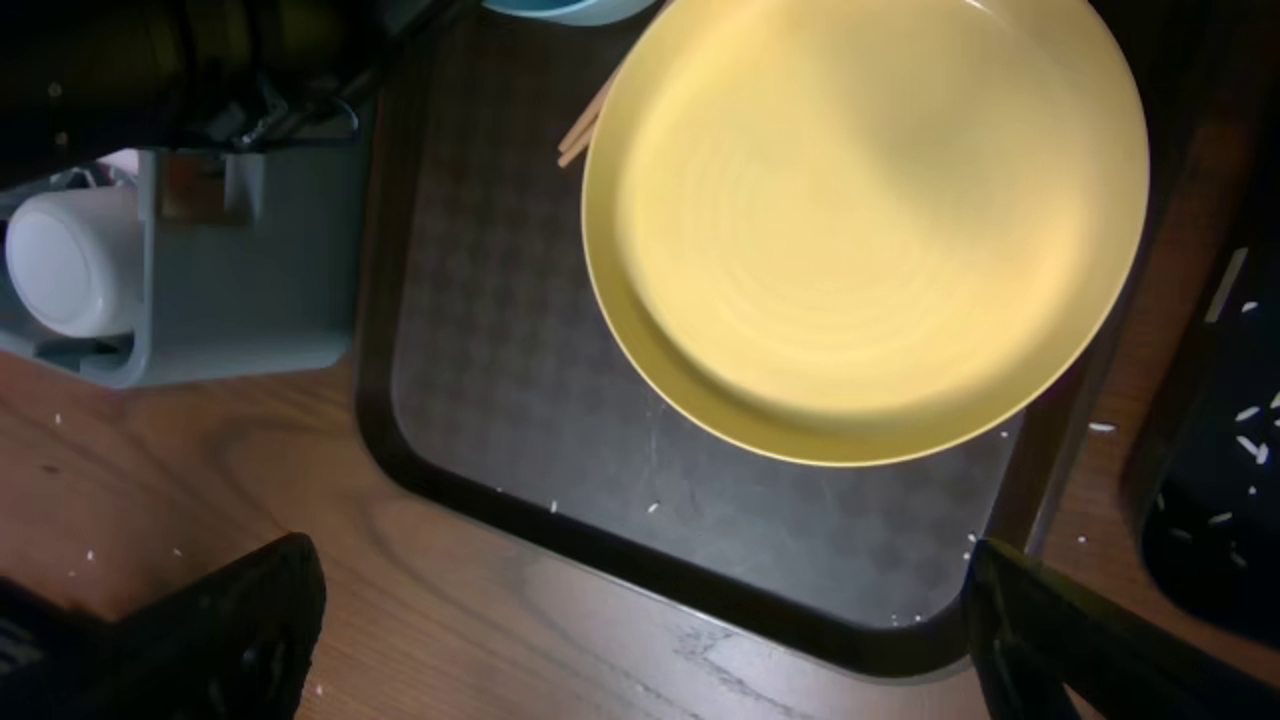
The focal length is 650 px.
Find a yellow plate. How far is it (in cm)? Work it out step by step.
Pixel: (865, 193)
Endpoints: (585, 233), (1139, 233)
Size in the image = 1139 - 585 = 554 px
Physical size ~ 18.4 cm
Depth = focal length * physical size / size in the image = 650 * 18.4 / 554 = 21.6 cm
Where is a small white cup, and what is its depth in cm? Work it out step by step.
Pixel: (73, 241)
Endpoints: (75, 191), (75, 337)
Size in the image = 337 - 191 = 146 px
Physical size ~ 5.6 cm
Depth = focal length * physical size / size in the image = 650 * 5.6 / 146 = 24.9 cm
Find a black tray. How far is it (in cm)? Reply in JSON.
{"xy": [517, 427], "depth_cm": 30.3}
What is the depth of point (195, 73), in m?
0.127
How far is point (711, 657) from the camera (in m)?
0.285
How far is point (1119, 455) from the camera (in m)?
0.222
